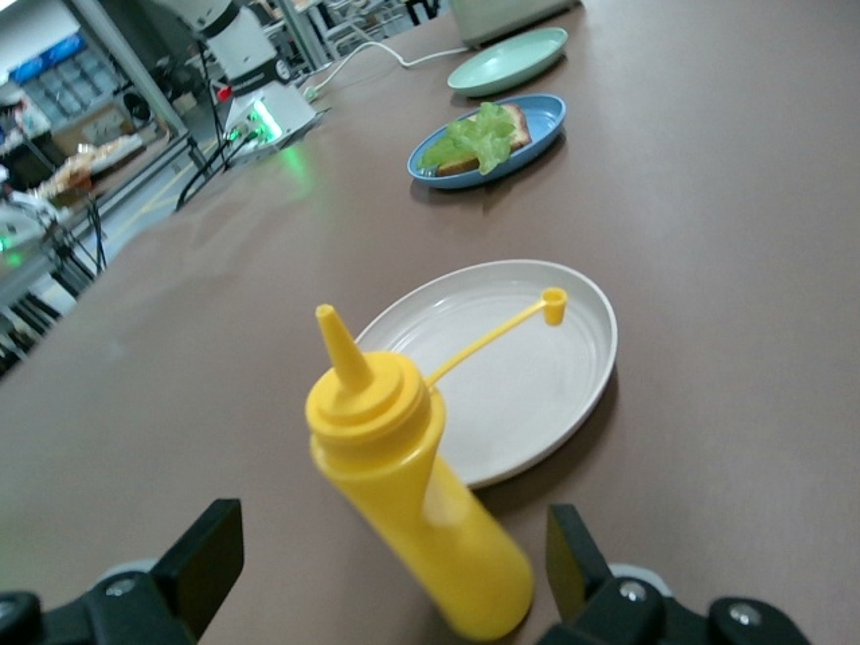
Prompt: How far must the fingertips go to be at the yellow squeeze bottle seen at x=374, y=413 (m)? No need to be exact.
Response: 0.04 meters.

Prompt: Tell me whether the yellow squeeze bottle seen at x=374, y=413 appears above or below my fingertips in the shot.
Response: Above.

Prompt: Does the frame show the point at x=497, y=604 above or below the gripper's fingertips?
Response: Below.

